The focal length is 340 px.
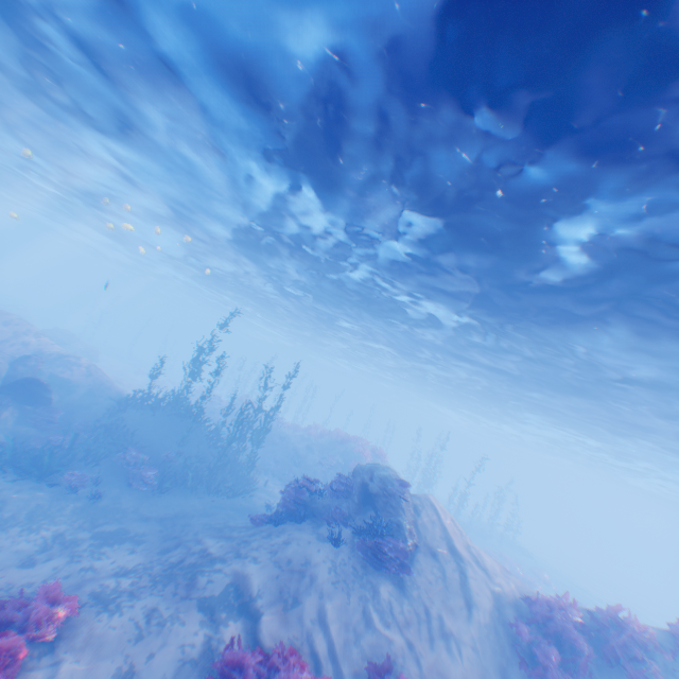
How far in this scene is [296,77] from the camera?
7.93m

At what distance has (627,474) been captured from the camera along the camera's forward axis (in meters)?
41.2

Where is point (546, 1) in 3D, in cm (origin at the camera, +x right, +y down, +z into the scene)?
(301, -490, 492)

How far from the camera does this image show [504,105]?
21.5 feet

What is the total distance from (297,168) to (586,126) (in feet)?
25.9

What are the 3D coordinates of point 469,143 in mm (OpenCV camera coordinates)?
(2926, -4408, 7645)

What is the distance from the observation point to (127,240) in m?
34.7

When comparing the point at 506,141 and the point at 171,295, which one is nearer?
the point at 506,141

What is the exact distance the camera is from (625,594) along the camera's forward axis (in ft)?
125

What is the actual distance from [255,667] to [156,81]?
15.0 metres

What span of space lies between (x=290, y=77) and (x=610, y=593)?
5135 centimetres

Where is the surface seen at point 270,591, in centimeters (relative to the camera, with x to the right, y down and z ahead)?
(-180, 651, 877)

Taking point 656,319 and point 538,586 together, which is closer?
point 656,319

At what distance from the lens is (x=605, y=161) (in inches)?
265

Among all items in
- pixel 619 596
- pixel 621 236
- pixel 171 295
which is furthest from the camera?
pixel 171 295

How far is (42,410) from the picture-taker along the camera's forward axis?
15.5 m

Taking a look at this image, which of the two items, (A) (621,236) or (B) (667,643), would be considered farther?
(B) (667,643)

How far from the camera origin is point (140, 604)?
8039 millimetres

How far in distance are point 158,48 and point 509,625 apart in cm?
1858

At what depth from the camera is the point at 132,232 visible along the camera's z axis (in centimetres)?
3064

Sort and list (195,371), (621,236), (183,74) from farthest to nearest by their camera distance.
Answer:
(195,371) → (183,74) → (621,236)

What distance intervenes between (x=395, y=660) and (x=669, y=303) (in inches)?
475

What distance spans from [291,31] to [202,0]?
2.07 meters
